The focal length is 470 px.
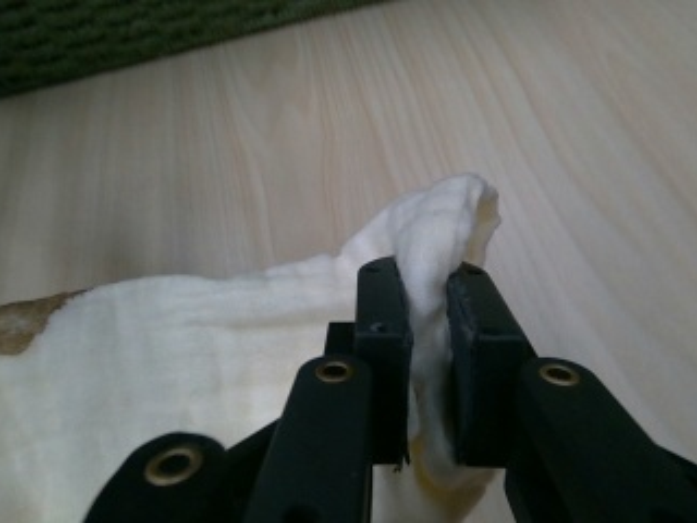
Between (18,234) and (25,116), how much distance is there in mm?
86

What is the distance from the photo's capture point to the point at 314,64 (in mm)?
265

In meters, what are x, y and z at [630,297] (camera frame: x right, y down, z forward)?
(0.109, 0.014, 0.177)

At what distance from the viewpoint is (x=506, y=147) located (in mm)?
218

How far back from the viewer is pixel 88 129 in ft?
0.876

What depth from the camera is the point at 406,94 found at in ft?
0.799

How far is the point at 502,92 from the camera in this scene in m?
0.235

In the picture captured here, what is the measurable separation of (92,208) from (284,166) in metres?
0.098

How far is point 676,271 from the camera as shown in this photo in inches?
7.03

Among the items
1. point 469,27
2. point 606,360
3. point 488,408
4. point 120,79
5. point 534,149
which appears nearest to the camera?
point 488,408

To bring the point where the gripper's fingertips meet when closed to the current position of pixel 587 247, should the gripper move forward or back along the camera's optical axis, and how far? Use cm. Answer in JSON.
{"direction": "forward", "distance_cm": 7.7}

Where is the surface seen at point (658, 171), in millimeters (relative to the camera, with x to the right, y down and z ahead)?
(137, -40, 201)

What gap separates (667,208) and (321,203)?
149 mm

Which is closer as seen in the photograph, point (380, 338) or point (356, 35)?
point (380, 338)

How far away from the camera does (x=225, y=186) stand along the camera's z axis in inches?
9.16

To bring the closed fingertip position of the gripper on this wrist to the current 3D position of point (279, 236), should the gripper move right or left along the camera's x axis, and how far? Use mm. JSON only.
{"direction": "left", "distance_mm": 45}

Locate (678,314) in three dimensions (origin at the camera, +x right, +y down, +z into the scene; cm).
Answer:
(12.4, 2.0, 17.1)

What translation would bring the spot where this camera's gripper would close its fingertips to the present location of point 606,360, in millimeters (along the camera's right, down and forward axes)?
(80, 28, 55)

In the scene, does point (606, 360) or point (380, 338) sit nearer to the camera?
point (380, 338)

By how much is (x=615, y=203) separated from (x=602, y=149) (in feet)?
0.098

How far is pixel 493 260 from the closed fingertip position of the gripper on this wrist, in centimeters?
9.3

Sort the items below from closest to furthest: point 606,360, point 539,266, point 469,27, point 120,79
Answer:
point 606,360 < point 539,266 < point 469,27 < point 120,79

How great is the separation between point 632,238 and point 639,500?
17.1 centimetres

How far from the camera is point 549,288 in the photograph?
18.3cm

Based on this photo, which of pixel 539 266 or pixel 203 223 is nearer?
pixel 539 266

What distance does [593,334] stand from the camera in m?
0.172

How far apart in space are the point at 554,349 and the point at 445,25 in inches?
7.56
